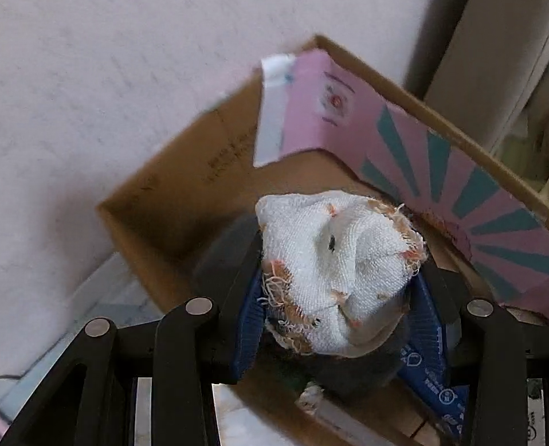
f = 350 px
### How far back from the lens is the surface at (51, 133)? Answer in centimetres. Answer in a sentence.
From the viewpoint of this photo, the surface at (51, 133) is 15.6 cm away.

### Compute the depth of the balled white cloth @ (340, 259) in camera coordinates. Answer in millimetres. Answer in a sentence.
The depth of the balled white cloth @ (340, 259) is 100 mm.

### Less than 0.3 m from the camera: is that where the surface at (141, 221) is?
yes

